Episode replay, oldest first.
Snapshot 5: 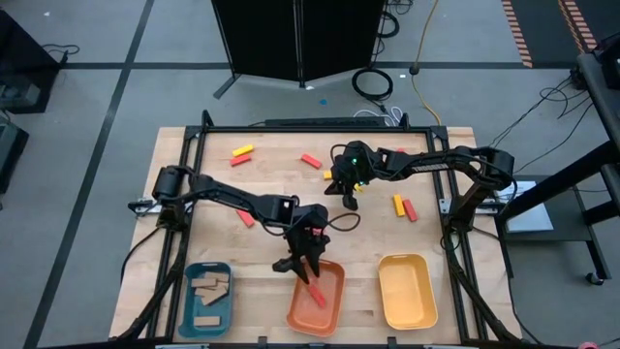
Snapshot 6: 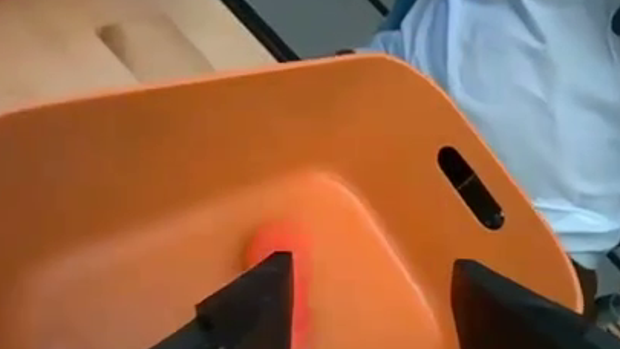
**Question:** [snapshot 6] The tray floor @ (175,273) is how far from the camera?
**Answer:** around 21 centimeters

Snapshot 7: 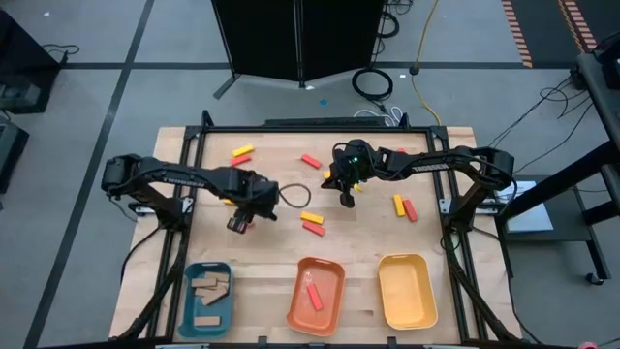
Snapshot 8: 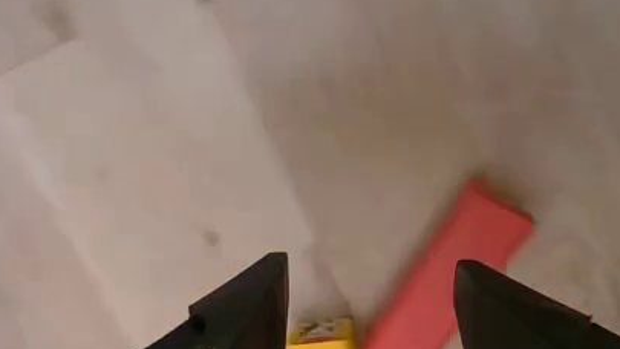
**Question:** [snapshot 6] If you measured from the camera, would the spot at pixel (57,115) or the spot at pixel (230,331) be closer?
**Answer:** the spot at pixel (230,331)

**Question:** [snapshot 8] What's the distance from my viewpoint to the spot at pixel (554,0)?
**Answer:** around 15 centimeters

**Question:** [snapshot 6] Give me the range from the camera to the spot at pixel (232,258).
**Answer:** around 23 centimeters

